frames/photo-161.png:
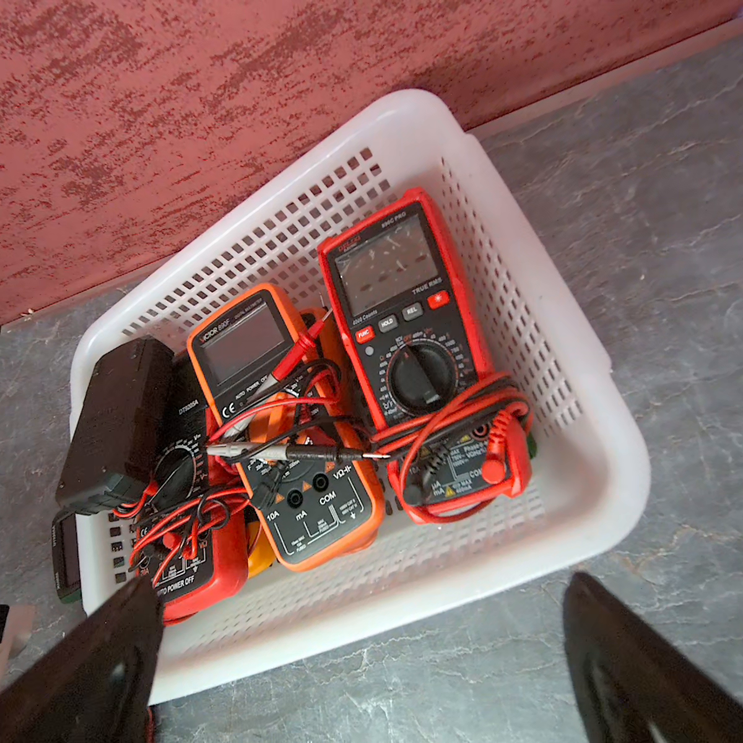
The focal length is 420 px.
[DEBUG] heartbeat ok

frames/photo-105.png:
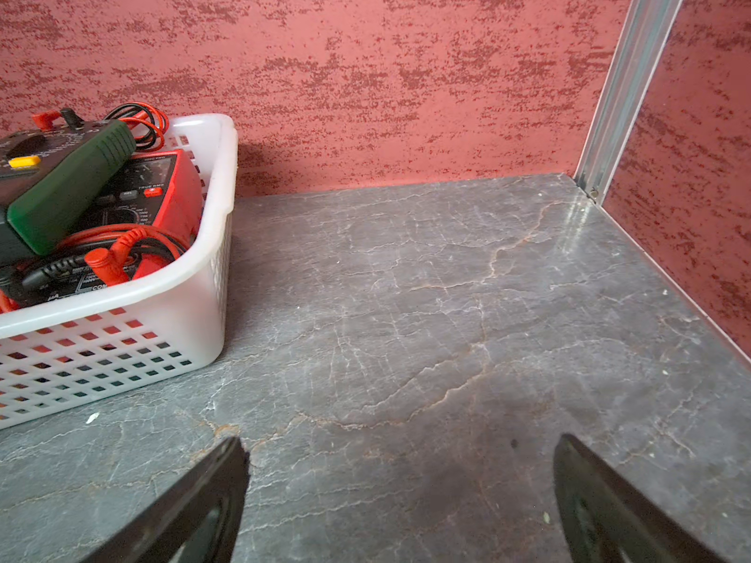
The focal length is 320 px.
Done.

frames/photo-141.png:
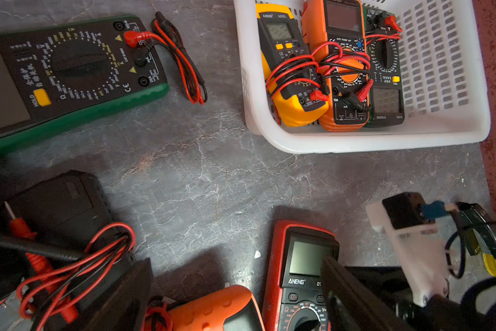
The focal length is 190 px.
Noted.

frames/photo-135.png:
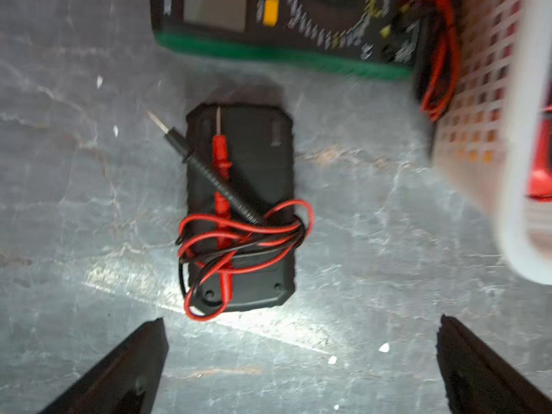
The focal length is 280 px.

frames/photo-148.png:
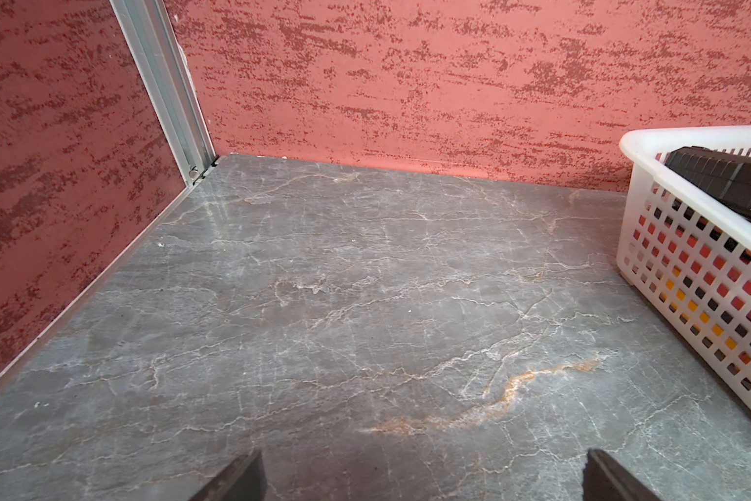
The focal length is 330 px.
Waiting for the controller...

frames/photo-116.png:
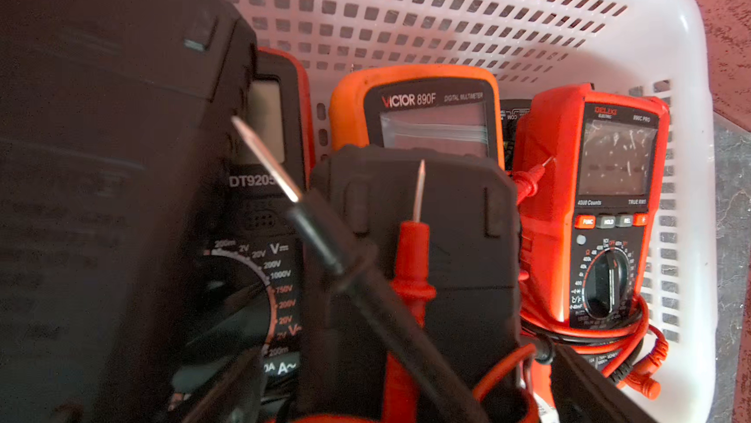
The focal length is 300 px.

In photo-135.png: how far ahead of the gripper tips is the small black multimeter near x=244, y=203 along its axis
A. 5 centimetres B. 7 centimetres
B.
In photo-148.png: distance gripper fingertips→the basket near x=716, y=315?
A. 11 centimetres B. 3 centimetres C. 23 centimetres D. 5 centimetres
C.
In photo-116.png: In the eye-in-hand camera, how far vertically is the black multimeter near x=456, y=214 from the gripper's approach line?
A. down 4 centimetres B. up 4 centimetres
B.
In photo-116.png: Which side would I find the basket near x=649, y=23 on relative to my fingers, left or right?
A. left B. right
B.
